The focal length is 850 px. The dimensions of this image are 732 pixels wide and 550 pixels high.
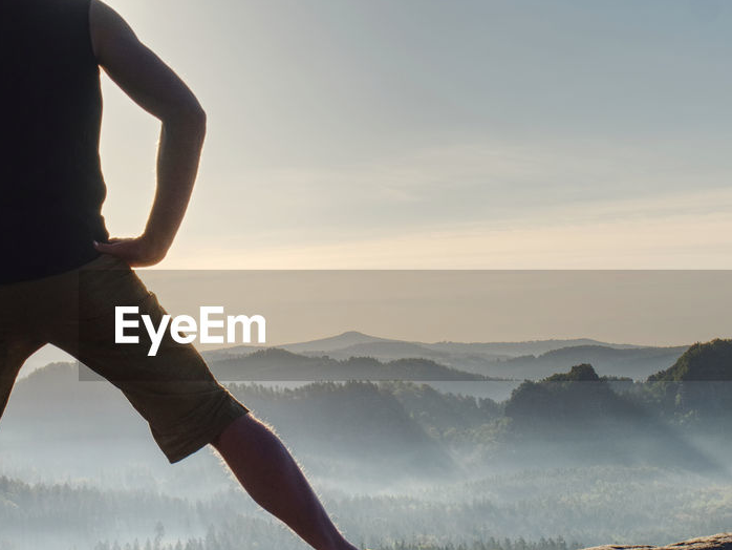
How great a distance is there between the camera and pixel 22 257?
388 cm

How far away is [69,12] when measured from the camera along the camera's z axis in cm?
412

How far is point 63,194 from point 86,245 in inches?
10.5

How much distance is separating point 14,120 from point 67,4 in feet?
2.14

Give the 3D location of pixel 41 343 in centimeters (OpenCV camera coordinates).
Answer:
(-159, 33, 399)

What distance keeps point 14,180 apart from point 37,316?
2.16 feet

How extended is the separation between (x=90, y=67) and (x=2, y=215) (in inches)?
33.6

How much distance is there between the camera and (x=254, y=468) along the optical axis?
4214 mm

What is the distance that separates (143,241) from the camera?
13.4ft

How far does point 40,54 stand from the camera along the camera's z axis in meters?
4.02

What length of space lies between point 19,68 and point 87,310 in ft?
3.95

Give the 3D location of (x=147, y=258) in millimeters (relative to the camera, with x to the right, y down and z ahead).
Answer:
(-1075, -79, 4071)

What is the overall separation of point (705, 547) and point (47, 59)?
523 cm

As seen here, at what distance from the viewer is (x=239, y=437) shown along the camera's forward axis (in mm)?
4223

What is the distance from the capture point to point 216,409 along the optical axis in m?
4.18

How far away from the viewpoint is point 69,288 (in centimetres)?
394

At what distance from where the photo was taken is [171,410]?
13.5ft

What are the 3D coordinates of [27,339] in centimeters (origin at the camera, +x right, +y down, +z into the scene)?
(-165, 31, 397)
